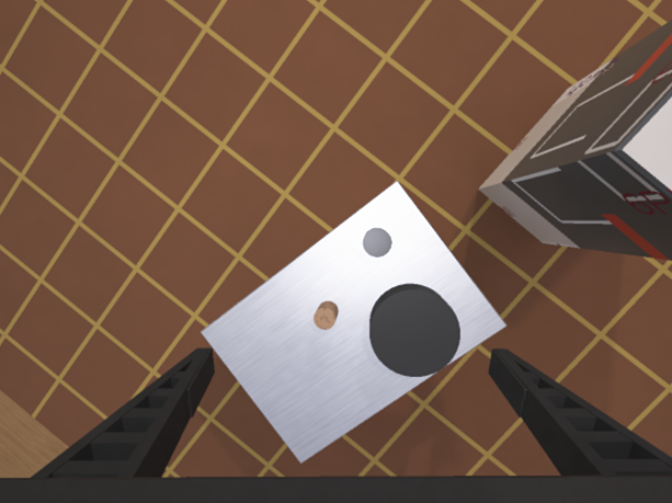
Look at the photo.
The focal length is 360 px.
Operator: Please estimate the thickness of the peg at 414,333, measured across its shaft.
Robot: ~3 cm
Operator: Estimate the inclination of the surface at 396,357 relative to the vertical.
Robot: ~90 deg
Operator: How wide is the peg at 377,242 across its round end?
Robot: ~1 cm
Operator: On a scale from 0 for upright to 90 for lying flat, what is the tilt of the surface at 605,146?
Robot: ~0 deg
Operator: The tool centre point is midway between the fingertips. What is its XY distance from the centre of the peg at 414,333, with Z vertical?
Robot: ~2 cm
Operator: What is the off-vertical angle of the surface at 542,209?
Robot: ~0 deg
